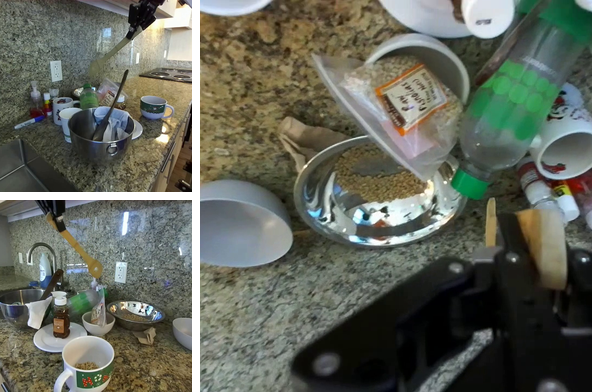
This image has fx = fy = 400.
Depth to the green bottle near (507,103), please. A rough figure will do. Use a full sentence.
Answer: The green bottle near (507,103) appears at a camera distance of 42 centimetres.
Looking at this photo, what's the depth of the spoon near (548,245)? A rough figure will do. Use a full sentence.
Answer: The spoon near (548,245) sits 13 centimetres from the camera.
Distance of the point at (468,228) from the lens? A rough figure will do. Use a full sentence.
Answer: In camera coordinates, the point at (468,228) has a depth of 67 centimetres.
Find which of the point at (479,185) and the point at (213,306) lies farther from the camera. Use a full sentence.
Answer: Between the point at (479,185) and the point at (213,306), the one lying at greater depth is the point at (213,306).
